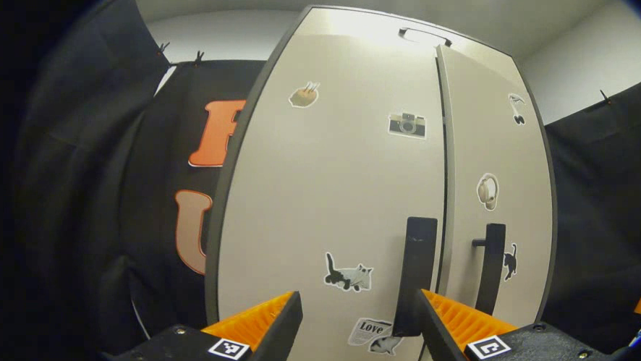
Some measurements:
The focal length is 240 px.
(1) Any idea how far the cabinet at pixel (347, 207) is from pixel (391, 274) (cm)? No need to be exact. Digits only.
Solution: 10
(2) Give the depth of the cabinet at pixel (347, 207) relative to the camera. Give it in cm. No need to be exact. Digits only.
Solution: 24
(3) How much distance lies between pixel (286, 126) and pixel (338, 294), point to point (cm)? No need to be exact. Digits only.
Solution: 23
